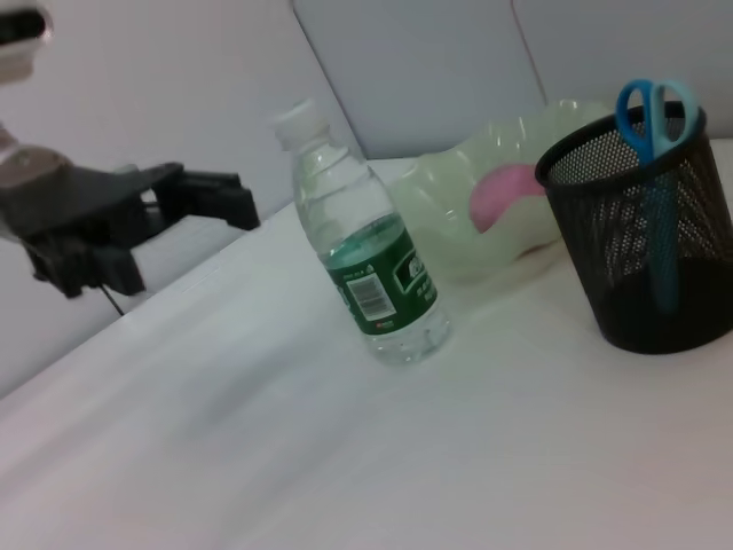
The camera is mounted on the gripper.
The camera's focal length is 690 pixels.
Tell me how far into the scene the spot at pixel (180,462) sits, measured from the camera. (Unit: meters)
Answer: 0.490 meters
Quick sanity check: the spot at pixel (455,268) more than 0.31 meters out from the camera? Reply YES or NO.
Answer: YES
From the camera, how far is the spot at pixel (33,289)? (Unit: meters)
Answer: 0.833 meters
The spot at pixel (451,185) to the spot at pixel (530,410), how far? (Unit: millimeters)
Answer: 312 millimeters
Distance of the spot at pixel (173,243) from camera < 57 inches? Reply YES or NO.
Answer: YES
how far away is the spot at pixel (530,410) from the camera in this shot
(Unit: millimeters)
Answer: 369 millimeters
